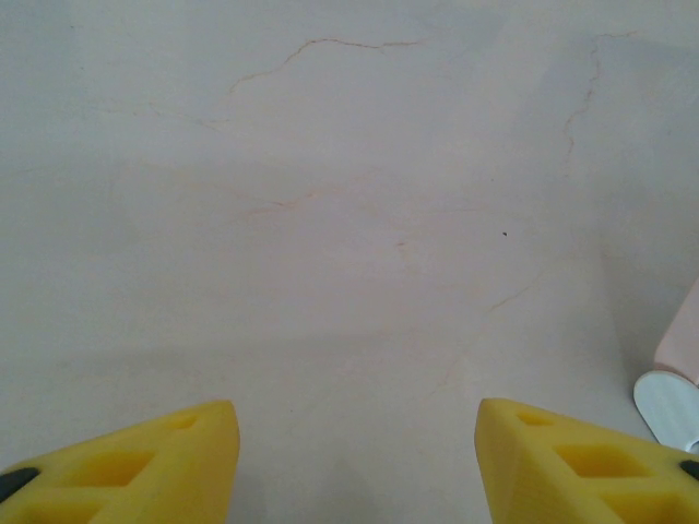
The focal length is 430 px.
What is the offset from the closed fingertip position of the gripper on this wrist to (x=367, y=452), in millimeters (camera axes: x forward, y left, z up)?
(38, -4, -24)

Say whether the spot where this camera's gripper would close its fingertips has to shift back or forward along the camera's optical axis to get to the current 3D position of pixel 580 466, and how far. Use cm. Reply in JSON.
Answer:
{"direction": "back", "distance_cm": 2.2}

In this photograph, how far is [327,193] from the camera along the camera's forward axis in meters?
0.179

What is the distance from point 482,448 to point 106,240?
0.130m

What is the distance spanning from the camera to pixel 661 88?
12.43 inches

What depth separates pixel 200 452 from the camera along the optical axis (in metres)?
0.074

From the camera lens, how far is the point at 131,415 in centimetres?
12.0

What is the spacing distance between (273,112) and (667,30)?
15.33 inches

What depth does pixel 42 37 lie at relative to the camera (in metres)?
0.181

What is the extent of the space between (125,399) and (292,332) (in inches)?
2.07

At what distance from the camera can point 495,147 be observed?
226mm

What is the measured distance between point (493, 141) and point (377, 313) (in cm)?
12.8

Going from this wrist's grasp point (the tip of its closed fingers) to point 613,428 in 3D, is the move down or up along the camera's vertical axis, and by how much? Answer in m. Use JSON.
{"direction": "down", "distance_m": 0.028}

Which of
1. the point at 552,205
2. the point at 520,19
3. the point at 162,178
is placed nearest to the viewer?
the point at 162,178

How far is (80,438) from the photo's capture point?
114mm

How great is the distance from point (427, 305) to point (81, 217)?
0.416 ft

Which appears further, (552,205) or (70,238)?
(552,205)

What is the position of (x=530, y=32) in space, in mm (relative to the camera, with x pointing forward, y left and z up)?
(304, -129, 164)

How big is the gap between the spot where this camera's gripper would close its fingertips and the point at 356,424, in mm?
45

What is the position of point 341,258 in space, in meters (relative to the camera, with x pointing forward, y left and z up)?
(0.165, 0.003, 0.001)

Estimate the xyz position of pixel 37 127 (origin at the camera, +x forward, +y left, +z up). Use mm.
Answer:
(158, 116, 50)

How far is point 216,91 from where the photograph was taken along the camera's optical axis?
0.192 m

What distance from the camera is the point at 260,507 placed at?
11.7 cm

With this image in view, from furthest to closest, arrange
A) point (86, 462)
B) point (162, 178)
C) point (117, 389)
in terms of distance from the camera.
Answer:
point (162, 178) → point (117, 389) → point (86, 462)

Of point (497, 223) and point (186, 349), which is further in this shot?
point (497, 223)

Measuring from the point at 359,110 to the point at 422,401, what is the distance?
140 millimetres

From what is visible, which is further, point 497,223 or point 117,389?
point 497,223
